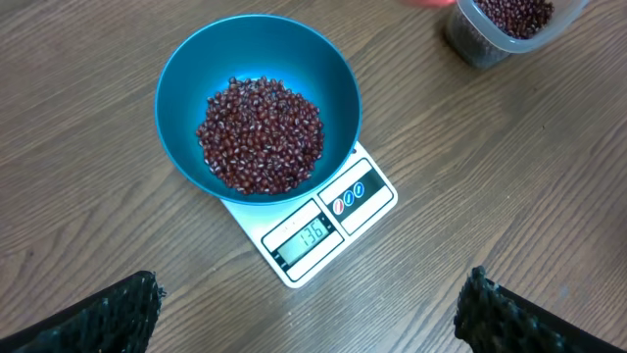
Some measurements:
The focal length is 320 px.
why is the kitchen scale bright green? the scale is actually white, not green.
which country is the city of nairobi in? kenya
Report the depth value at the blue bowl located at <333, 88>. Tell me briefly. About 30.4 centimetres from the camera.
how far between the scale located at <323, 221> and the blue bowl located at <333, 88>
Answer in a sentence. It comes to 13.1 centimetres.
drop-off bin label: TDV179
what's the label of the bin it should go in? TDV179
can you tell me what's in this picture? a blue bowl of small dark red beans sits on a white digital scale, with a clear container of more beans at the top right and black gripper fingers at the bottom corners.
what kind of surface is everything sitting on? it's a brown surface with a wood grain look.
